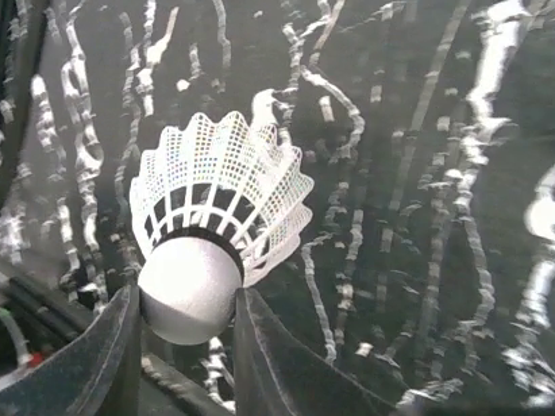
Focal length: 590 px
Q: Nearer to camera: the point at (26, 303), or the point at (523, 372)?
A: the point at (523, 372)
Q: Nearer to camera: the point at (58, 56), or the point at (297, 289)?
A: the point at (297, 289)
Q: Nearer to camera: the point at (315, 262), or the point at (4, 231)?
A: the point at (315, 262)
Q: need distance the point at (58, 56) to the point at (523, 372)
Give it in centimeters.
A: about 32 centimetres
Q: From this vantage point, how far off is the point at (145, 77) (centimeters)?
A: about 33 centimetres
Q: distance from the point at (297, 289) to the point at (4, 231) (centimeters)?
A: about 33 centimetres
